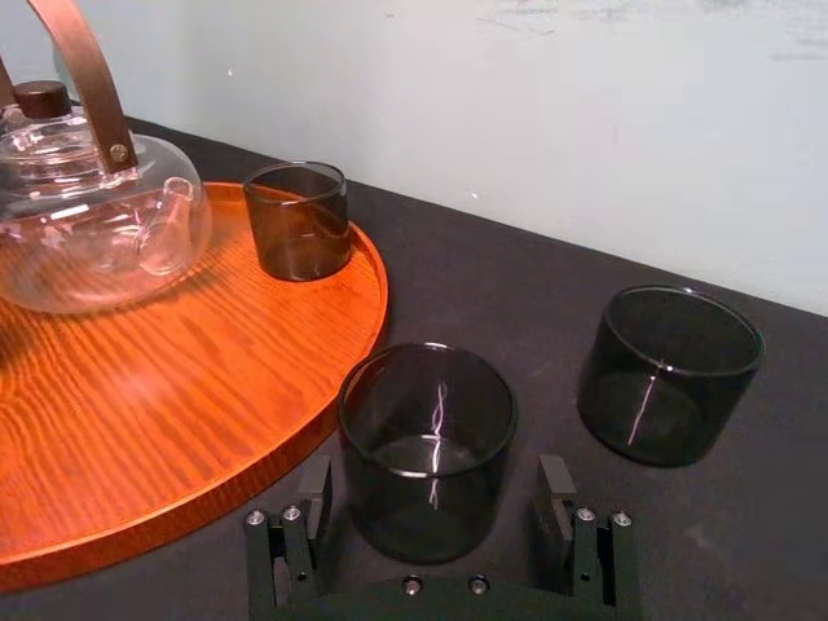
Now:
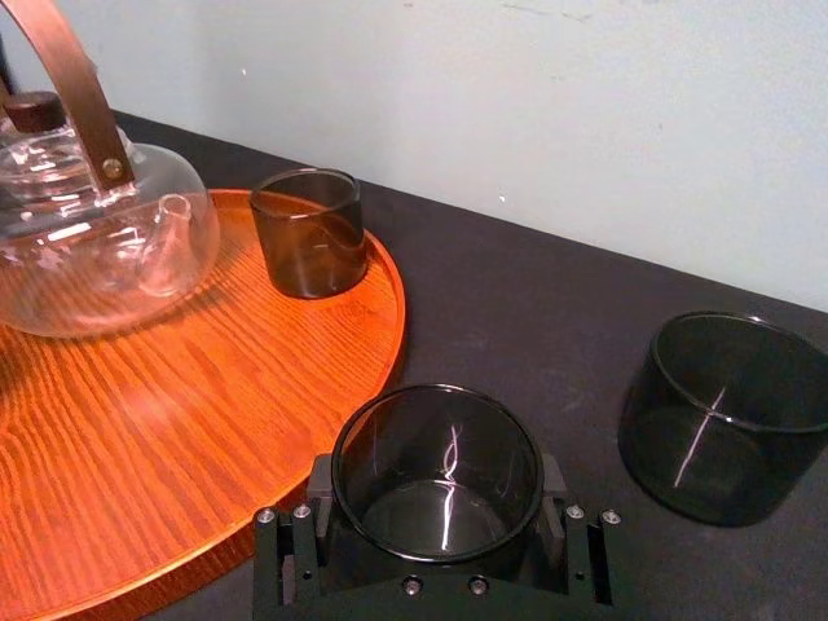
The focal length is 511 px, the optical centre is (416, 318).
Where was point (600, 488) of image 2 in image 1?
[563, 442]
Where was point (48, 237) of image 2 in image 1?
[51, 216]
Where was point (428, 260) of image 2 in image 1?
[407, 249]
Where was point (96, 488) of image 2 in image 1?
[104, 443]
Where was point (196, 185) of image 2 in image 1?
[192, 175]
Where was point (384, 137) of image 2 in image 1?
[365, 137]
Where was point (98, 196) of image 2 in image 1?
[104, 178]
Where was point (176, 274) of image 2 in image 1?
[174, 255]
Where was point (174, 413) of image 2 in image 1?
[174, 379]
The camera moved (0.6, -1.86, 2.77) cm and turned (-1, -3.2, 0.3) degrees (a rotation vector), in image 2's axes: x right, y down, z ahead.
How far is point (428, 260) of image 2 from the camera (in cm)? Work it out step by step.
In image 1: (407, 249)
Lens distortion: small
Without the rotation = (407, 249) rotated by (1, 3.2, -0.3) degrees = (435, 240)
Disparity in y = 240 - 260 = -20 px
Pixels from centre = 240 - 318 = -78 px
Depth = (focal length · move down - pixels from centre · move ahead) / disparity = (511 · (-1.86) - (-78) · 2.77) / (-20) = (-950.46 - (-216.06)) / (-20) = -734.4 / (-20) = 36.7 cm
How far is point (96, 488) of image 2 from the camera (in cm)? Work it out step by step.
In image 1: (104, 443)
Lens distortion: small
Without the rotation = (104, 443) rotated by (1, 3.2, -0.3) degrees = (144, 431)
Disparity in y = 431 - 488 = -57 px
Pixels from centre = 431 - 318 = 113 px
Depth = (focal length · move down - pixels from centre · move ahead) / disparity = (511 · (-1.86) - 113 · 2.77) / (-57) = (-950.46 - 313.01) / (-57) = -1263.47 / (-57) = 22.2 cm
